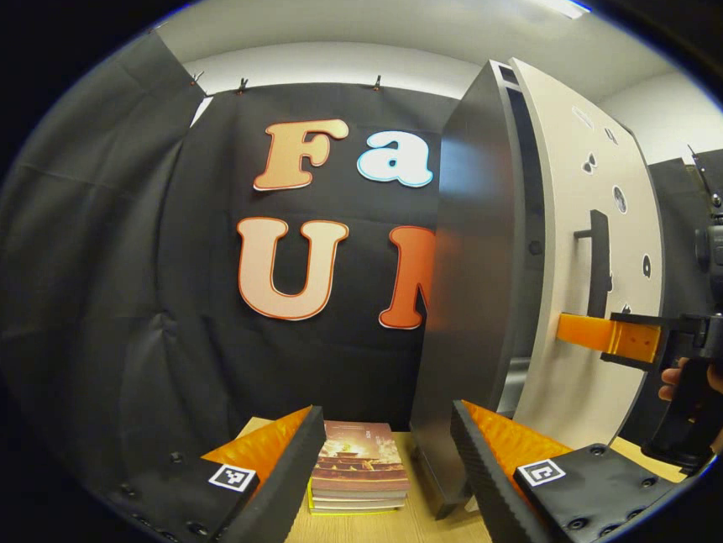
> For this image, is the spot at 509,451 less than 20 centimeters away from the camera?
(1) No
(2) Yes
(2) Yes
